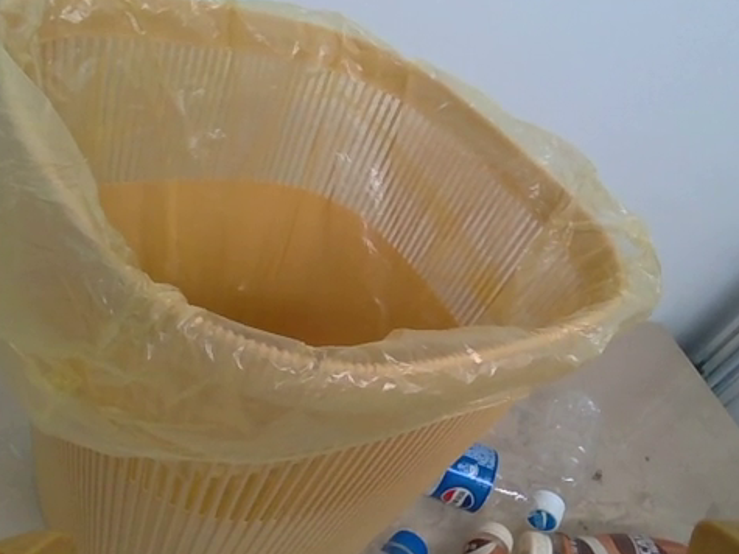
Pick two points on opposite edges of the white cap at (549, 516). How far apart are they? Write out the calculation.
Real size ≈ 3.4 cm
Endpoints: (549, 490), (549, 531)
Apparent size = 531 - 490 = 41 px
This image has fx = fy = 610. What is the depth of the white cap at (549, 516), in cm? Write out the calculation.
Depth = focal length × real size / apparent size = 610 × 3.4 / 41 = 50.6 cm
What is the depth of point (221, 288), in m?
0.444
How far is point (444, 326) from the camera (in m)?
0.386
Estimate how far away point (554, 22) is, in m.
0.569
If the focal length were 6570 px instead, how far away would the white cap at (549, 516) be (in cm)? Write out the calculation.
Depth = focal length × real size / apparent size = 6570 × 3.4 / 41 = 544.8 cm
